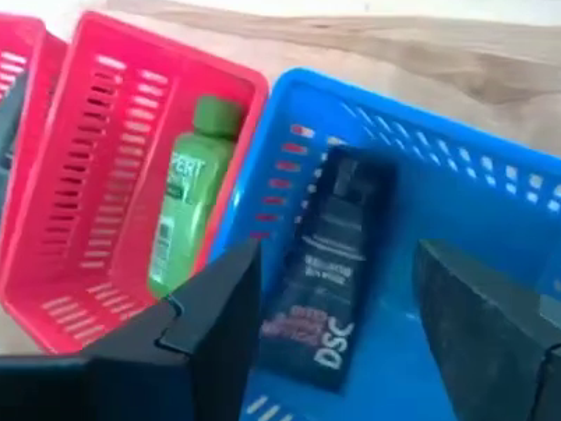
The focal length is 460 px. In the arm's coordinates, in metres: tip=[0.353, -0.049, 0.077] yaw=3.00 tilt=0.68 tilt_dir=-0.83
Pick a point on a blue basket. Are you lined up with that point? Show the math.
Blue basket: at (529, 216)
Going straight down, the gripper lands at: (441, 242)
Error right in the image ~ 0.032 m
Error up in the image ~ 0.011 m
Image right, in the arm's axes = (cos(yaw), sin(yaw)) = (cos(3.00), sin(3.00)) = (-0.990, 0.141)
Image up, in the arm's axes = (-sin(yaw), cos(yaw)) = (-0.141, -0.990)
Move = error right * image right + error up * image up = 0.032 * (-0.990, 0.141) + 0.011 * (-0.141, -0.990) = (-0.033, -0.006) m
Goal = tip + move = (0.353, -0.049) + (-0.033, -0.006) = (0.320, -0.055) m
Distance to move = sqrt((-0.033)**2 + (-0.006)**2) = 0.034 m
Lined up (within 0.02 m)? 0.034 >= 0.02, so no
